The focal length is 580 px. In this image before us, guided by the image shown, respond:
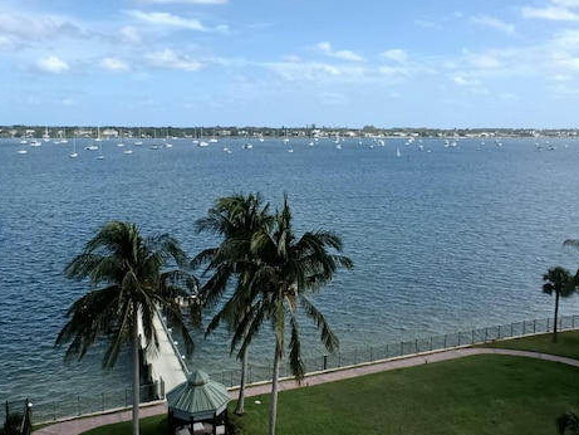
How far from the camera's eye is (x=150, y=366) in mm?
38116

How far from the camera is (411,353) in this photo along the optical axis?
40288 millimetres

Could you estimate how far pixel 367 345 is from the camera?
45437mm

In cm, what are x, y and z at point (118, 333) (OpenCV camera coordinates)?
(-703, 478, 2387)

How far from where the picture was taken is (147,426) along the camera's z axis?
28.7m

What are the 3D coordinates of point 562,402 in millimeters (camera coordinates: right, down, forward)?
(14386, 9796, 32399)

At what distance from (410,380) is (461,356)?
19.1 feet

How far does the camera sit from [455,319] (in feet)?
172

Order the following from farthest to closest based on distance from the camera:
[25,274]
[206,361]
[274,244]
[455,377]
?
[25,274] > [206,361] > [455,377] > [274,244]

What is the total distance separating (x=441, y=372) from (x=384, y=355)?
7.22 metres

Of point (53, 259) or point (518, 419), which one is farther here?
point (53, 259)

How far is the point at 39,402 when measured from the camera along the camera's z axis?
35.1m

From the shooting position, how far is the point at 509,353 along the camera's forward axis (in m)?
39.4

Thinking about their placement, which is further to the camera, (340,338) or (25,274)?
(25,274)

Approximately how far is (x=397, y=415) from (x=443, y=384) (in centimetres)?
510

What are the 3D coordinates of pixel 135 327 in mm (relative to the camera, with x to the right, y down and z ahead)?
(-6497, 4620, 24412)

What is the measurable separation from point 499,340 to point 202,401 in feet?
80.8

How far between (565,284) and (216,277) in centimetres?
2731

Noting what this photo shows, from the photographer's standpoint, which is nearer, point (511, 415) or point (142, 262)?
point (142, 262)

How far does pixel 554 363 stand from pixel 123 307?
27.6m

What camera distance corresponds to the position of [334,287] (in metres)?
59.6

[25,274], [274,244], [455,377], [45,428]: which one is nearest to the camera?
[274,244]

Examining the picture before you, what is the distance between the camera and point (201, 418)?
2620 cm
